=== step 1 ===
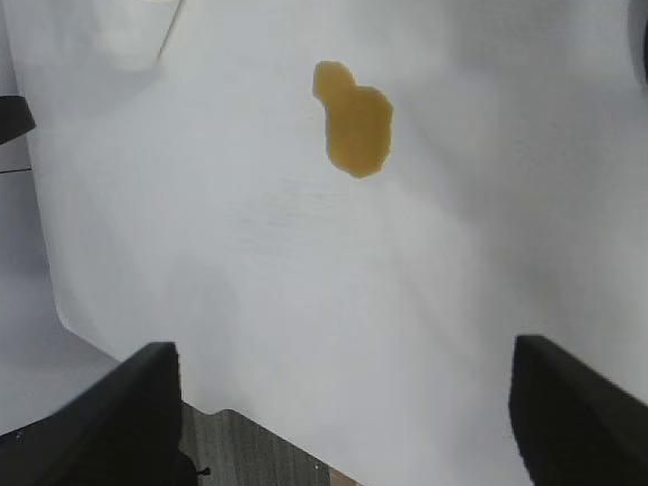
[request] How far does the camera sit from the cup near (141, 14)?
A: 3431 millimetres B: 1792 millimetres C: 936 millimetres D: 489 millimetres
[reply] D: 489 millimetres
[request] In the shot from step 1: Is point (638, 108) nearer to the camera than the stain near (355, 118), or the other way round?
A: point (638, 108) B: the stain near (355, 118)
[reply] A: point (638, 108)
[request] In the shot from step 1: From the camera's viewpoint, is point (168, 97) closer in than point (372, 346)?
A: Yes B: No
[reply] B: No
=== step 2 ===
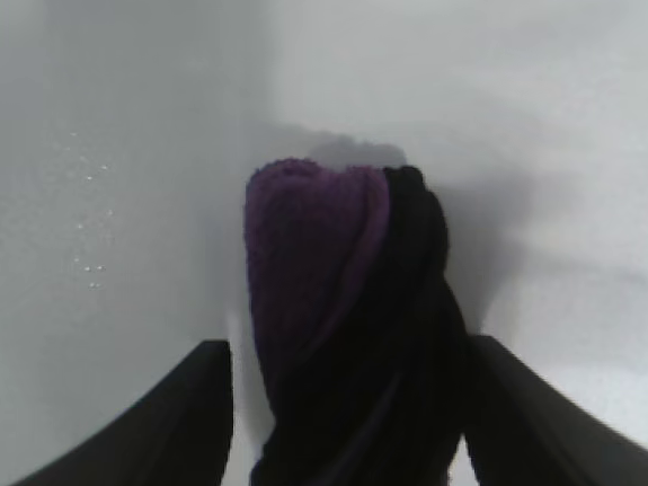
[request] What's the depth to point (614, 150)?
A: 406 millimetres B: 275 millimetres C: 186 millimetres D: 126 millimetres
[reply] D: 126 millimetres
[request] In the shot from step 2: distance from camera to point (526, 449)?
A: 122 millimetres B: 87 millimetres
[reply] B: 87 millimetres
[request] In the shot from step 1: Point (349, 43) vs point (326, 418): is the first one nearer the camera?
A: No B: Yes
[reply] B: Yes
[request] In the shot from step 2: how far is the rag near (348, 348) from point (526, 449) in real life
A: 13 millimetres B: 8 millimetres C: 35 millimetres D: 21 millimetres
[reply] C: 35 millimetres
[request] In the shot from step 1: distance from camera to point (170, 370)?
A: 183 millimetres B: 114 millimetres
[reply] B: 114 millimetres
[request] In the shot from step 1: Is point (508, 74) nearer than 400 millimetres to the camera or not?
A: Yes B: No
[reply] A: Yes
